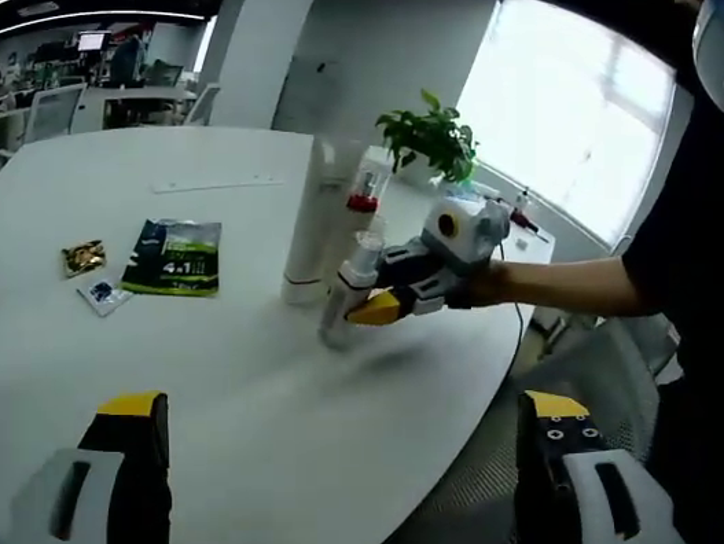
the surface at (404,389) depth estimate (cm): 27.4
nearer the camera, the surface at (462,78) or the surface at (346,197): surface at (346,197)
distance camera to the surface at (183,344) (cm): 22.1
nearer the camera, the surface at (412,386) or the surface at (271,33): surface at (412,386)
camera depth of the surface at (305,258) (cm): 28.8
